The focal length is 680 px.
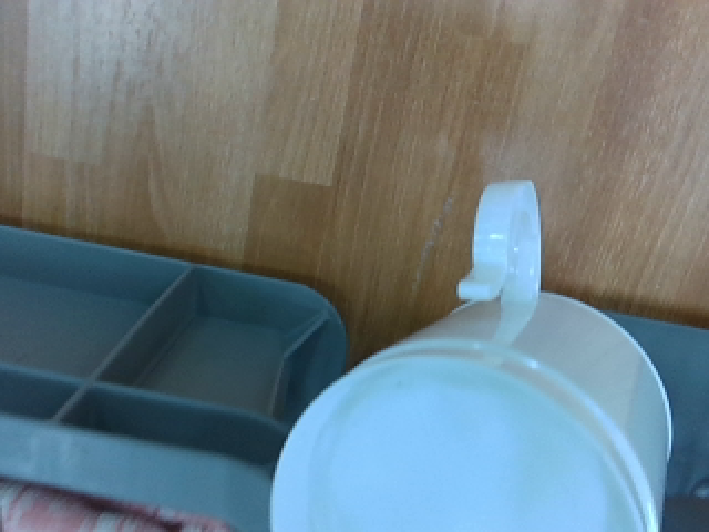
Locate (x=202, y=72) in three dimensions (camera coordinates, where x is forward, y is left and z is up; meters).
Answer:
(0.227, 0.055, 0.064)

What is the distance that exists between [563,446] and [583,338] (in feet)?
0.138

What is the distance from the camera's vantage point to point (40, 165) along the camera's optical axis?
0.789ft

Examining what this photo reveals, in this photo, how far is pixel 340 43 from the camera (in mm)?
223

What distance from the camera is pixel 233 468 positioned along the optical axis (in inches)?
5.44

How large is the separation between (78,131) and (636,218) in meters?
0.196

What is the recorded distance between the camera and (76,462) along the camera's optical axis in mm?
139

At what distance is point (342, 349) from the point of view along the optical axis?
0.244 metres

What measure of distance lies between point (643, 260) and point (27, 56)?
0.732 feet

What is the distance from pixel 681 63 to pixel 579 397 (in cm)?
15.2

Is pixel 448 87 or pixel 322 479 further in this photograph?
pixel 448 87

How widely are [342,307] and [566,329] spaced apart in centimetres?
11.6

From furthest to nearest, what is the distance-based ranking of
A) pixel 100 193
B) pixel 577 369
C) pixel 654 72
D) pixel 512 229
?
pixel 100 193 → pixel 654 72 → pixel 512 229 → pixel 577 369

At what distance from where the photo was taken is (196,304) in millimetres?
239

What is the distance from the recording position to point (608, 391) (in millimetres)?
127

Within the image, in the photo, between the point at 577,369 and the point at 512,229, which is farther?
the point at 512,229

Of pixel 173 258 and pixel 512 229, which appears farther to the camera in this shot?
pixel 173 258

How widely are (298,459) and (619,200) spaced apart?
0.522ft

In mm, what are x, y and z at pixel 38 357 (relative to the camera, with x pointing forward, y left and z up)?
(194, 93, -26)

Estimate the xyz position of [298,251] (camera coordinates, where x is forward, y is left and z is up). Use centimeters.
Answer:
(24.7, 2.5, 0.5)

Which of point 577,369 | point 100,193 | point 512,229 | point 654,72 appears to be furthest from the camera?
point 100,193

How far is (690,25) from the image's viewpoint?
216 millimetres

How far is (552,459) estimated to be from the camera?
0.376ft
